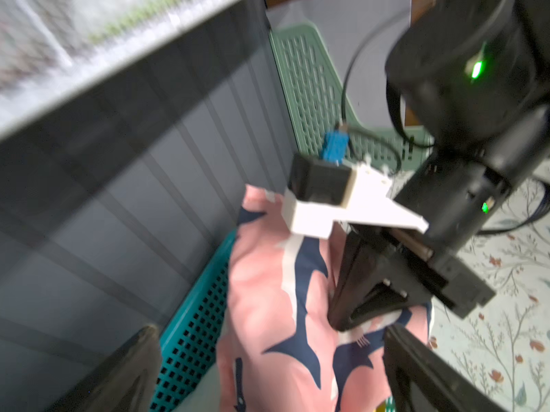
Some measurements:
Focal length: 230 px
Side offset from my fingertips to the pink shark-printed fabric shorts at <290, 365>? Answer: 1.5cm to the right
What distance is the pink shark-printed fabric shorts at <290, 365> from the camera at? Answer: Approximately 16.3cm
Q: Based on the wrist camera image, which vertical direction must the end effector shift to point directly at the pink shark-printed fabric shorts at <290, 365>? Answer: Down
